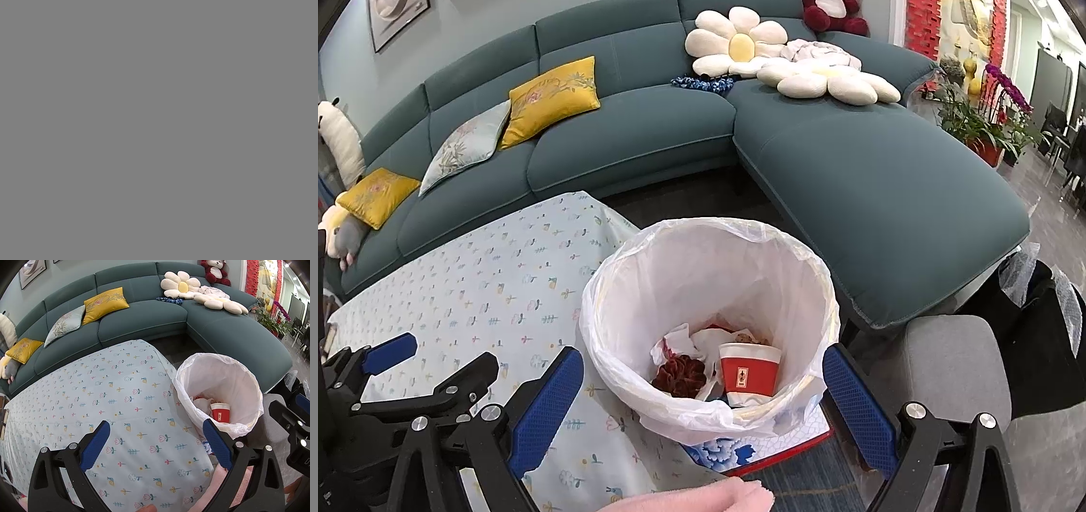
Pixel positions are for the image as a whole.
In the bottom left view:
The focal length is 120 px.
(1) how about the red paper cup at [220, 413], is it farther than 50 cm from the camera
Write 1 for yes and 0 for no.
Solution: 0
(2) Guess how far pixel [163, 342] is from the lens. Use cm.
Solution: 117.0 cm.
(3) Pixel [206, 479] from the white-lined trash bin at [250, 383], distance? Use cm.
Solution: 30.0 cm.
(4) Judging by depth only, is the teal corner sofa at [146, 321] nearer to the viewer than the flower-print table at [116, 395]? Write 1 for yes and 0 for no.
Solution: 0
